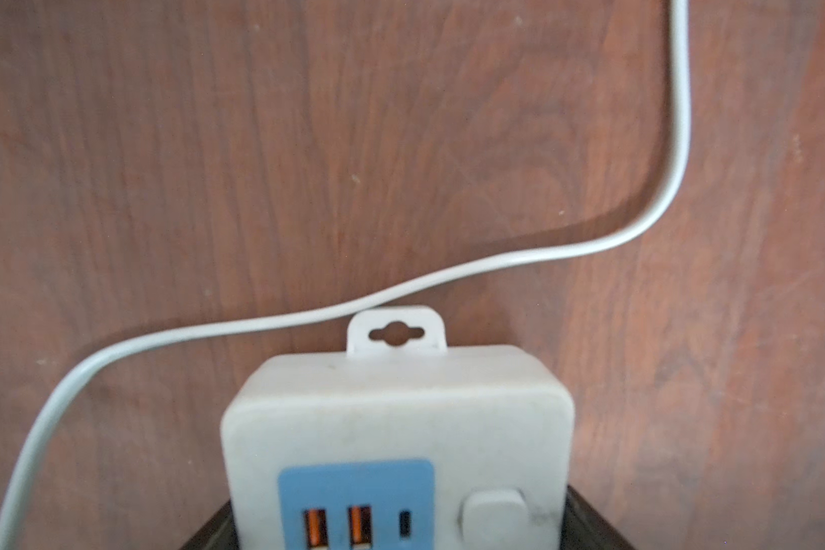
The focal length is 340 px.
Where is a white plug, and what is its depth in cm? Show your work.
Position in the image: (395, 453)
Endpoints: (224, 452), (568, 452)
Span in the image = 568 - 224 = 344 px
Real span: about 6.8 cm
Distance = focal length * real span / span in the image = 340 * 6.8 / 344 = 6.7 cm
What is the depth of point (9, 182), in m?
0.082
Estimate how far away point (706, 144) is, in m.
0.090
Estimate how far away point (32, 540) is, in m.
0.105
